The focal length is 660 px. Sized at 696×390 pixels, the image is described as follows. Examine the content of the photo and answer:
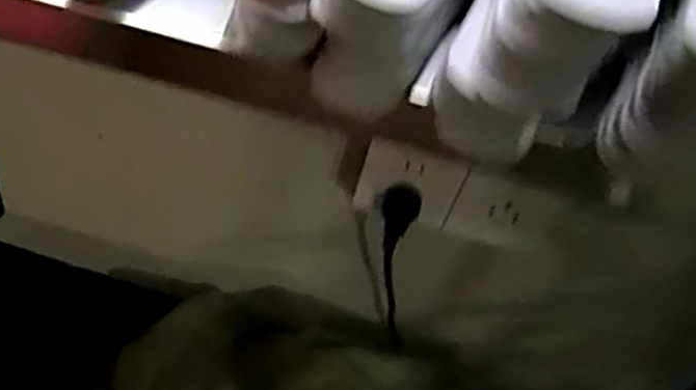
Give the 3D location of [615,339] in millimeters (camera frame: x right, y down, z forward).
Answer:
(290, 166, 800)

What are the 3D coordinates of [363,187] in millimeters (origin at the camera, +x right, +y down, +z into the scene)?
(10, -5, 647)

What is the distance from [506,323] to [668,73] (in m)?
0.465

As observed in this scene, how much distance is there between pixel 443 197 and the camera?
633 mm

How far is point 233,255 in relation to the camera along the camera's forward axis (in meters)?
0.839

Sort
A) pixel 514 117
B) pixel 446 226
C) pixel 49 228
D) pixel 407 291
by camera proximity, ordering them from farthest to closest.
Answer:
pixel 49 228 → pixel 407 291 → pixel 446 226 → pixel 514 117

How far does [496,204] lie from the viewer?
2.071 ft

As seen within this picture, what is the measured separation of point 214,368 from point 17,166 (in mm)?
368

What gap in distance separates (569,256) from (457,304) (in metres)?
0.134

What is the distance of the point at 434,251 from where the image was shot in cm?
70.2

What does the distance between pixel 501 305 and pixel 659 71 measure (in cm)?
42.3

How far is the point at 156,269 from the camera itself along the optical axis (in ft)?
2.924

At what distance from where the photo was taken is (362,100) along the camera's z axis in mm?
396

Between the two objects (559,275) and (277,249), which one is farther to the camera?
(277,249)

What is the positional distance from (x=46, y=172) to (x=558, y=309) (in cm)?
62.7

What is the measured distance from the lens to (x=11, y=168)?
79.0cm

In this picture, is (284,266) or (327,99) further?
(284,266)

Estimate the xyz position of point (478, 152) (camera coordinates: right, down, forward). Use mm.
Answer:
(66, -20, 383)

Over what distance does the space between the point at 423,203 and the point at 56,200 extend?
489 millimetres

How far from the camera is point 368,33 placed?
0.381m

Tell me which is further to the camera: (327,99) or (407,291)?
(407,291)

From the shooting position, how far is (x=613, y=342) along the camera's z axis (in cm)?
80.4

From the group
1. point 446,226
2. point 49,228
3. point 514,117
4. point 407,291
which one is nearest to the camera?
point 514,117
